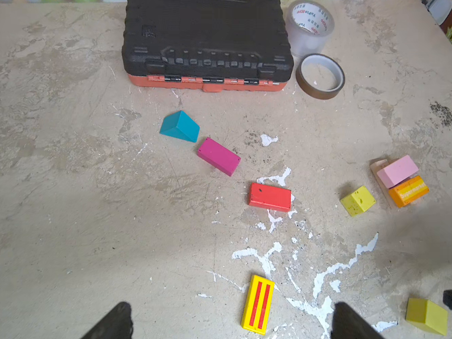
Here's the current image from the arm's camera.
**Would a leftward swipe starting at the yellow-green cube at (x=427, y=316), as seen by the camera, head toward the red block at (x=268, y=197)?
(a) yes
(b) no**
(a) yes

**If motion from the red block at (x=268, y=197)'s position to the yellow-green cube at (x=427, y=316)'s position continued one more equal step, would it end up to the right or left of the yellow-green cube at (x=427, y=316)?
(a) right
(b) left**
(a) right

